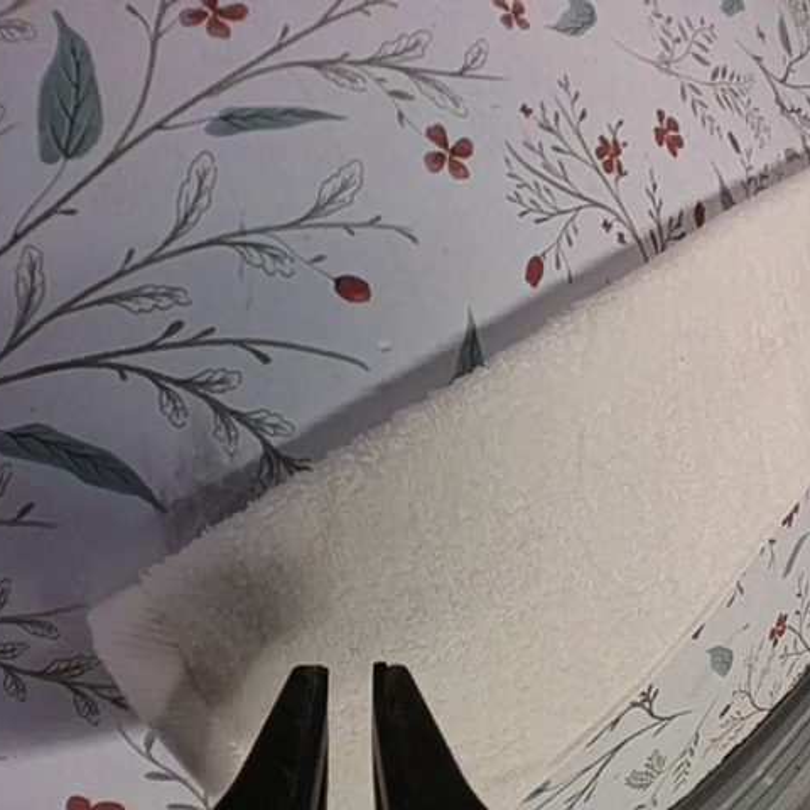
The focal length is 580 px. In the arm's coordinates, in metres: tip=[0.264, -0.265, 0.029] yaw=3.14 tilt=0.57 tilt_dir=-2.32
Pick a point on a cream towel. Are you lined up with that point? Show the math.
Cream towel: at (532, 535)
Where the gripper would land: (314, 645)
Error right in the picture ≈ 0.057 m
Error up in the picture ≈ 0.017 m
Picture right, in the arm's axes = (cos(yaw), sin(yaw)) = (cos(3.14), sin(3.14)) = (-1.000, 0.002)
Picture up, in the arm's axes = (-sin(yaw), cos(yaw)) = (-0.002, -1.000)
Move = error right × picture right + error up × picture up = 0.057 × (-1.000, 0.002) + 0.017 × (-0.002, -1.000) = (-0.057, -0.017) m
Goal = tip + move = (0.264, -0.265) + (-0.057, -0.017) = (0.207, -0.282) m
Distance to move = √((-0.057)² + (-0.017)²) = 0.059 m
Lined up (within 0.02 m)? 0.059 ≥ 0.02, so no
